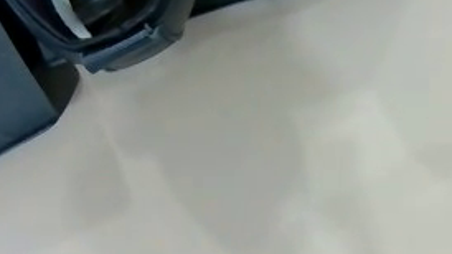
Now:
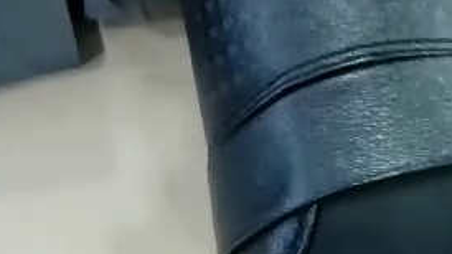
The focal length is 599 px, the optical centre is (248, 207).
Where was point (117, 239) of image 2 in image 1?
out of view
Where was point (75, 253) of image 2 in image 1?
out of view
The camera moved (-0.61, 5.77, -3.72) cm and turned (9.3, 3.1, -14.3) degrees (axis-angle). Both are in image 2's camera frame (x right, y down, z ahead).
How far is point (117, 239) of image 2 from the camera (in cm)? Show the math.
Match in image 1: out of view, so can't triangulate
Estimated depth ~ 38.5 cm
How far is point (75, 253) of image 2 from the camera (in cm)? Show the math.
Match in image 1: out of view, so can't triangulate
Estimated depth ~ 38.5 cm
